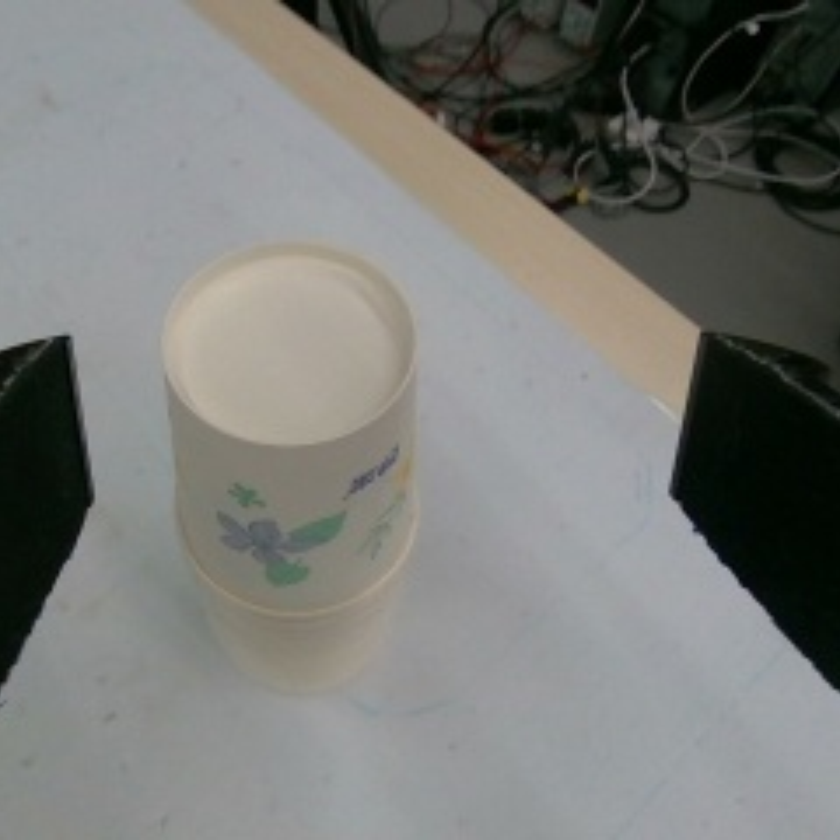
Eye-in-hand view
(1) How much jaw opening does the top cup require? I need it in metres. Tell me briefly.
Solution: It measures about 0.051m.
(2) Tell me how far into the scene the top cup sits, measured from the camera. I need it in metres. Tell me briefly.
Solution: The depth is 0.161m.
